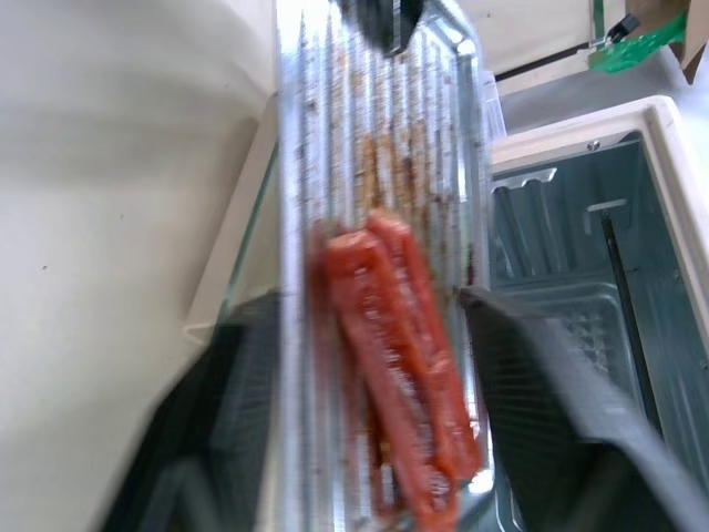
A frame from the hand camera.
What distance separates the spot at pixel column 424, row 482 from the sausages @ column 398, row 366? No need to be exact. Answer in a sentence.
A string stretched from the spot at pixel column 424, row 482 to the sausages @ column 398, row 366 would measure 3cm.

Along the viewing direction, how far away is the sausages @ column 398, row 366? No need to be exact. Answer in a sentence.
Along the camera's viewing axis, the sausages @ column 398, row 366 are 11cm out.

How far is the spot at pixel column 441, row 50 from where the picture was taken? No need to be exact. Answer in a sentence.
Along the camera's viewing axis, the spot at pixel column 441, row 50 is 18cm out.

How long would a straight line from the spot at pixel column 186, row 307 to the spot at pixel column 449, row 166 be? No need to be exact. Answer in a sentence.
The vector from the spot at pixel column 186, row 307 to the spot at pixel column 449, row 166 has a length of 11cm.

The spot at pixel column 497, row 318 and the spot at pixel column 390, row 444: which is further from the camera? Answer in a sentence.
Given the spot at pixel column 497, row 318 and the spot at pixel column 390, row 444, the farther one from the lens is the spot at pixel column 390, row 444.

When you look at this picture and think about how far things are from the camera, which would you say is nearer, the spot at pixel column 186, row 307 or the spot at pixel column 424, row 482? Answer in a sentence.
Comparing the spot at pixel column 186, row 307 and the spot at pixel column 424, row 482, the smaller distance from the camera belongs to the spot at pixel column 424, row 482.

Which of the spot at pixel column 338, row 512 and the spot at pixel column 449, row 166 is at the greater distance from the camera? Answer in a sentence.
Between the spot at pixel column 338, row 512 and the spot at pixel column 449, row 166, the one lying at greater depth is the spot at pixel column 449, row 166.

